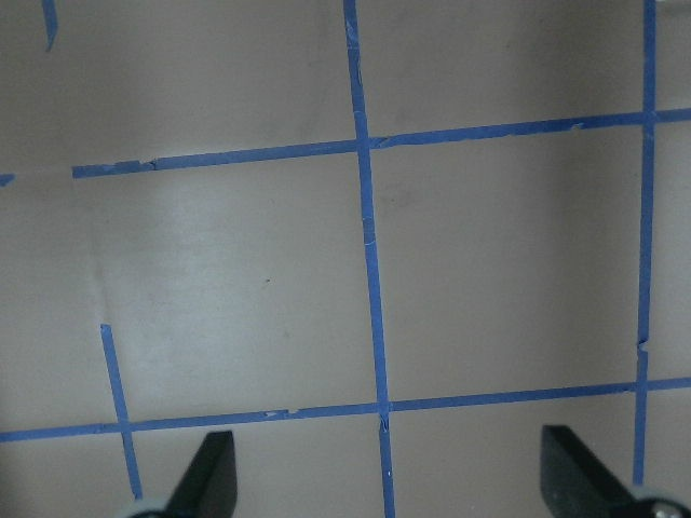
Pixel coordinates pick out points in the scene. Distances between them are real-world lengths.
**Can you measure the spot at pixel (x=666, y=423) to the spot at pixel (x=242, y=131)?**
~47.0 cm

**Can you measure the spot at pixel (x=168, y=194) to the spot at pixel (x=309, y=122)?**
~13.6 cm

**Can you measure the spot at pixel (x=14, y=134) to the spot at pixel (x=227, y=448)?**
~41.3 cm

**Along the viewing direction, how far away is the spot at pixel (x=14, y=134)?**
~42.4 cm

